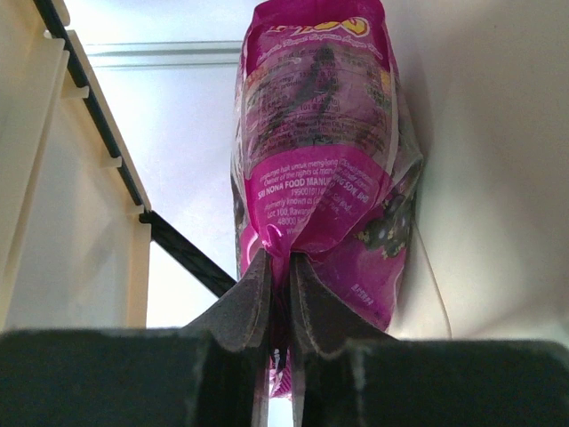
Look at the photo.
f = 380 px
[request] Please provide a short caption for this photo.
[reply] Gripper holding a magenta plastic package
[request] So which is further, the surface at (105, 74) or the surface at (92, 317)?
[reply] I think the surface at (105, 74).
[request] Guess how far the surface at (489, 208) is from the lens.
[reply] 12.6 cm or so.
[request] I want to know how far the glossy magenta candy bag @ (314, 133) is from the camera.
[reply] Around 13.4 cm.
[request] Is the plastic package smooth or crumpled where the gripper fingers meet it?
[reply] Crumpled
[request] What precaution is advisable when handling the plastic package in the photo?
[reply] Grip it gently to avoid tearing.
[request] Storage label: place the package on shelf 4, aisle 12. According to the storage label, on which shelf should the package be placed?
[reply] The package should be placed on shelf 4.
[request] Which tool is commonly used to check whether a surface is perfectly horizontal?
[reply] A spirit level
